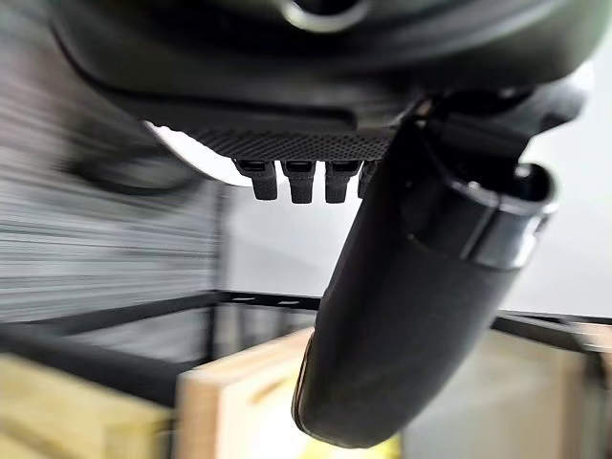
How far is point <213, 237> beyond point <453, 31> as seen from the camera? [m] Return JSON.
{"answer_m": 1.113}
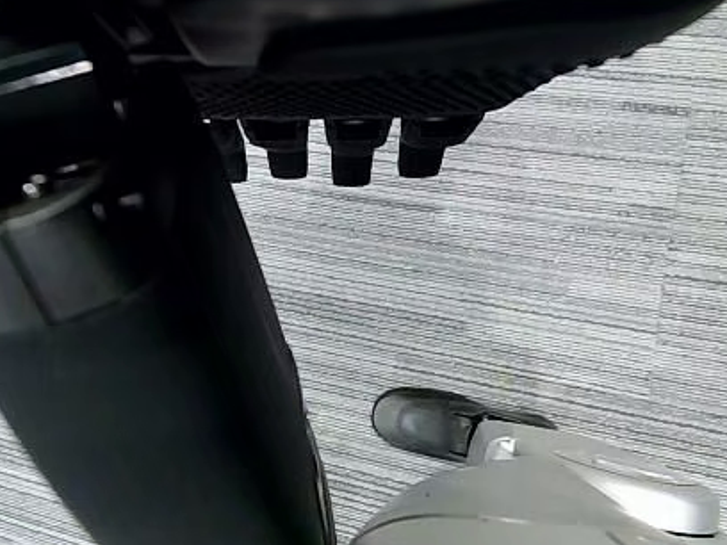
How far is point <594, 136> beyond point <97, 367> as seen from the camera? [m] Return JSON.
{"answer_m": 0.578}
